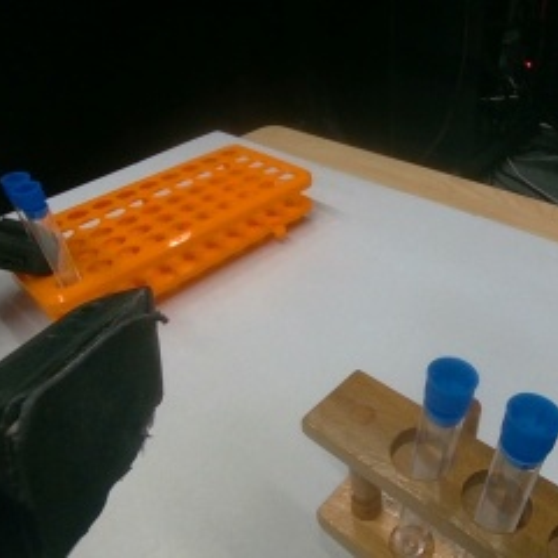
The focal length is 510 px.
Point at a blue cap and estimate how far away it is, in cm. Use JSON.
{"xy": [449, 382], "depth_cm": 15.8}
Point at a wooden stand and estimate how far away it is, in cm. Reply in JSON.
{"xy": [361, 421], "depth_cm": 19.5}
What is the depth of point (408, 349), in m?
0.344
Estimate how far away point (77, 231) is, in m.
0.403
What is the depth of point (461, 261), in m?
0.421
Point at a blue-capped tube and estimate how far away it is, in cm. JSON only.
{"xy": [22, 191], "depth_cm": 30.3}
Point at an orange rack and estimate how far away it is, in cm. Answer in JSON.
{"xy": [152, 233], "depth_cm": 39.2}
